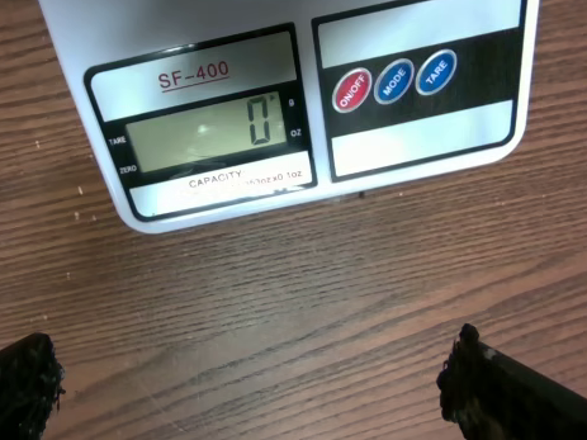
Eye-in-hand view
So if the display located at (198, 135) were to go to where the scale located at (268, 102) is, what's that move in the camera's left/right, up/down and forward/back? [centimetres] right: 2.4 centimeters / up: 1.0 centimeters / back: 0.3 centimeters
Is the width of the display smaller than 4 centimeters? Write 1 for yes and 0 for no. 1
